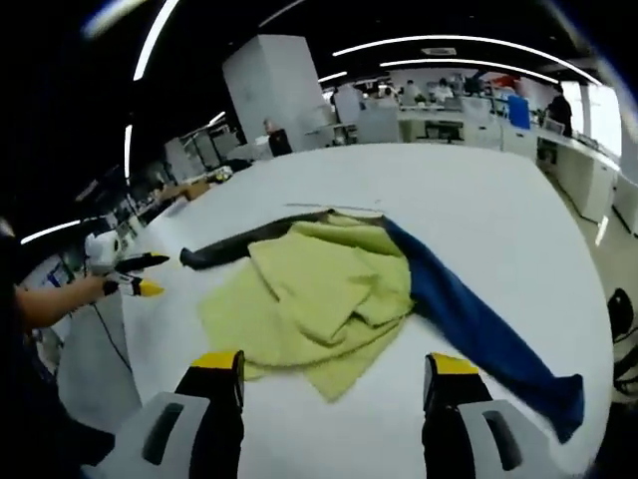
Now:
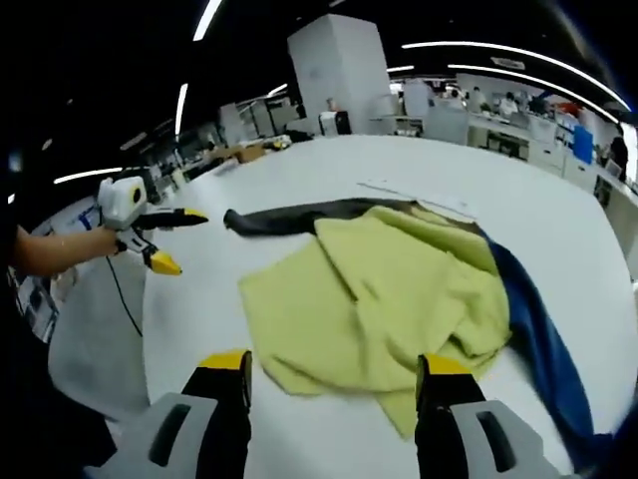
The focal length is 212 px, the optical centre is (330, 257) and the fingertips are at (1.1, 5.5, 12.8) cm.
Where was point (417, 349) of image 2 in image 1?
[325, 328]
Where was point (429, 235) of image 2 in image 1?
[338, 236]
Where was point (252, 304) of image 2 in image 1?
[208, 321]
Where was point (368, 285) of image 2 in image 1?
[286, 287]
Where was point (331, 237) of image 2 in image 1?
[261, 256]
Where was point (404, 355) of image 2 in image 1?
[315, 334]
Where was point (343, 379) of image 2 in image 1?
[275, 361]
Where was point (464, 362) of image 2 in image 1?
[370, 333]
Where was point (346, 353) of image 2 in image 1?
[276, 342]
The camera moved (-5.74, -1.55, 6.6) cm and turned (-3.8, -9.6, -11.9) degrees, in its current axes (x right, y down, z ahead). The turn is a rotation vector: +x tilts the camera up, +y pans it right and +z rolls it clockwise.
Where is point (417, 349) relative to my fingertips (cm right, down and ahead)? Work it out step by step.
Same point in image 1: (325, 328)
Lens distortion: too large to triangulate
Depth by eye ≈ 15.2 cm
Right of the camera ≈ 7.2 cm
Down from the camera ≈ 7.6 cm
From the fingertips = (right, down, depth) - fingertips = (7.2, 7.6, 15.2) - (1.1, 5.5, 12.8) = (6.1, 2.1, 2.4) cm
Would closing now pinch that exact spot? no
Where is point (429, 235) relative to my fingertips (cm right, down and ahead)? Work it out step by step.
Same point in image 1: (338, 236)
Lens distortion: too large to triangulate
Depth by eye ≈ 27.5 cm
Right of the camera ≈ 14.0 cm
Down from the camera ≈ -3.1 cm
From the fingertips = (right, down, depth) - fingertips = (14.0, -3.1, 27.5) - (1.1, 5.5, 12.8) = (12.9, -8.6, 14.7) cm
Would closing now pinch that exact spot? no
